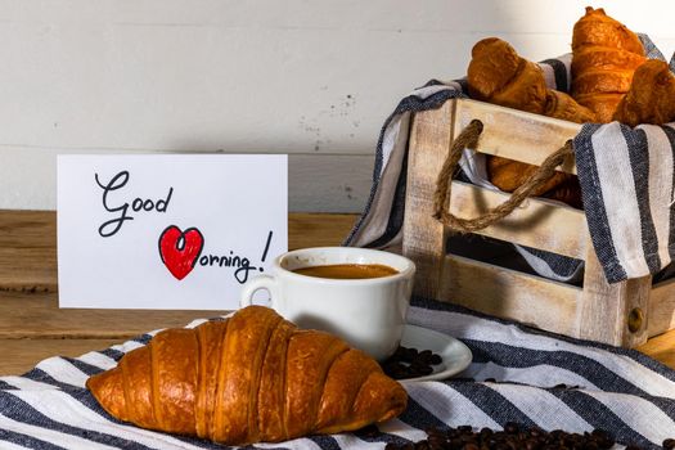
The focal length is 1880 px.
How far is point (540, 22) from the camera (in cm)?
139.7
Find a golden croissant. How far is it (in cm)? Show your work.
Location: (248, 383)
Endpoints: (89, 378), (403, 388)
Size in pixels = sqrt((403 - 89)**2 + (388 - 378)**2) = 314 px
Actual size ~ 15.5 cm
Depth = focal length * actual size / size in pixels = 1880 * 15.5 / 314 = 92.8 cm
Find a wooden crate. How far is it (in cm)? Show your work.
Location: (518, 228)
Endpoints: (413, 133), (631, 346)
Size in pixels = sqrt((631 - 413)**2 + (346 - 133)**2) = 305 px
Actual size ~ 17.8 cm
Depth = focal length * actual size / size in pixels = 1880 * 17.8 / 305 = 109.7 cm
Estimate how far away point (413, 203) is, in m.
1.143
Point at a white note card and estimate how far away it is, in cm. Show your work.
Location: (167, 229)
Endpoints: (59, 242), (286, 211)
Size in pixels = sqrt((286 - 59)**2 + (242 - 211)**2) = 229 px
Actual size ~ 13.8 cm
Depth = focal length * actual size / size in pixels = 1880 * 13.8 / 229 = 113.3 cm
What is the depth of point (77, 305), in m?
1.138
